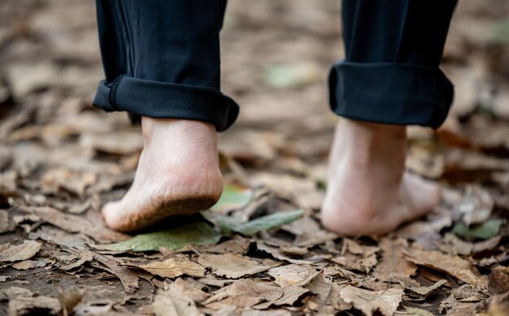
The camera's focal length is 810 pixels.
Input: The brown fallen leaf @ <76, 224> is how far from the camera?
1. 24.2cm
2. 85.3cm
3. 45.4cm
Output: 2
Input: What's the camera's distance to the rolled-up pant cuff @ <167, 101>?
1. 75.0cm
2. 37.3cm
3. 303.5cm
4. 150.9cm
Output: 1
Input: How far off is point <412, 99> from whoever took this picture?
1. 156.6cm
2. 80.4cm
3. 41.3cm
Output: 2
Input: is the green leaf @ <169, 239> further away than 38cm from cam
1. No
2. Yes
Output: 2
